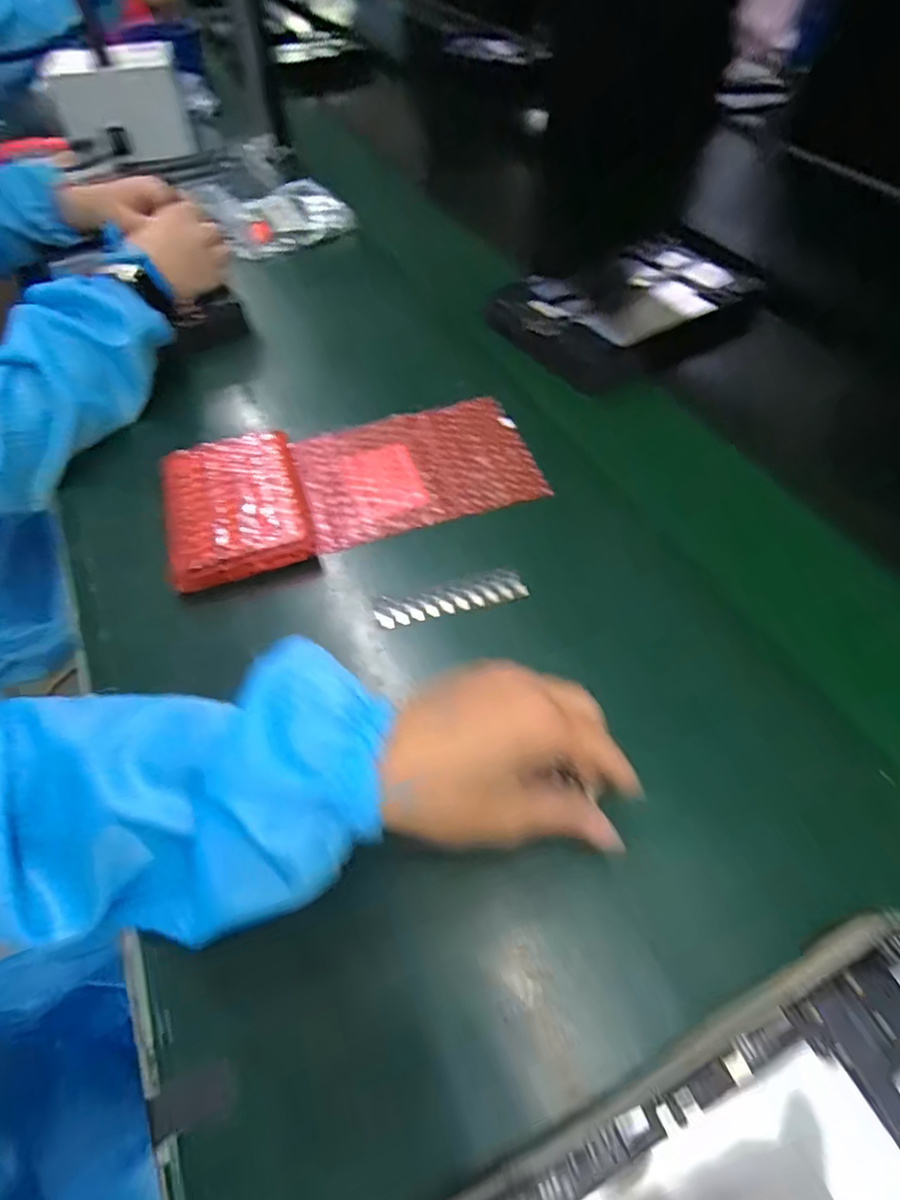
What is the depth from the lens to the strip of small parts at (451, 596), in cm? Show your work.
Edges: (373, 617), (523, 582)
True size parallel to the image plane: about 10.1 cm
Size in pixels = sqrt((523 - 373)^2 + (617 - 582)^2) = 154 px
Focal length: about 580 px
Depth = focal length * true size / size in pixels = 580 * 10.1 / 154 = 38.0 cm
